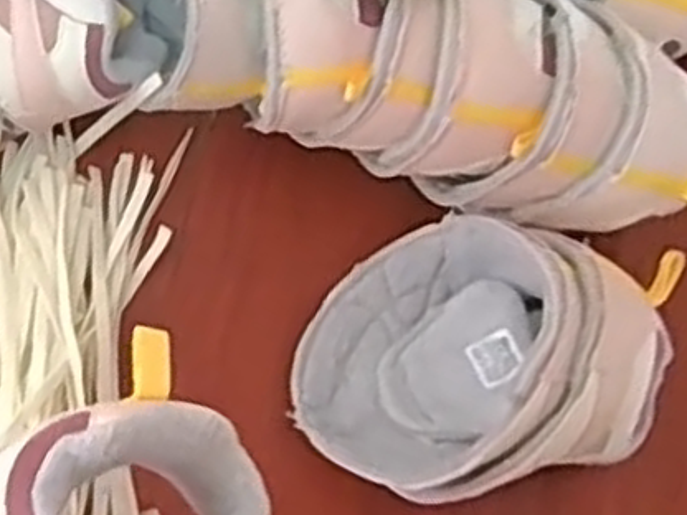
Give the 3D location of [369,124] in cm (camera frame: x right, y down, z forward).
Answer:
(1.0, -5.8, 48.8)

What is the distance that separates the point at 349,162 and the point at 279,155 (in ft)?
0.111

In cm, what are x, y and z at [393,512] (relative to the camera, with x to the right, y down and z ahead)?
(1.9, 10.9, 50.2)

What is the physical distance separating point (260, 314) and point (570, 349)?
142 mm

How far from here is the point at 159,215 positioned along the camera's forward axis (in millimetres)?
536

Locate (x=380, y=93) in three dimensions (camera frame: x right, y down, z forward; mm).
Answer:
(15, -70, 474)

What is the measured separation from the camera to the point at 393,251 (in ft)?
1.710

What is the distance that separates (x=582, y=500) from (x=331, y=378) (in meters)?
0.119

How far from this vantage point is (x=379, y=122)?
19.10 inches

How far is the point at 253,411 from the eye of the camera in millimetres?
507

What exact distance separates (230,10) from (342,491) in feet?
0.708

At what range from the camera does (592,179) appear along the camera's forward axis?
48.7cm

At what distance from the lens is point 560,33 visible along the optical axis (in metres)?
0.471

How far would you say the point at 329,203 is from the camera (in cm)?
54.0

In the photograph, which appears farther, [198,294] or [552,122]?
[198,294]

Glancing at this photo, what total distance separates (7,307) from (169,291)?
78 millimetres

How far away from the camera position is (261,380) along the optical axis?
51.3cm

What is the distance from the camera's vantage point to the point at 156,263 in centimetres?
52.8

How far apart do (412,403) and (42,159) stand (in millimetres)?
205
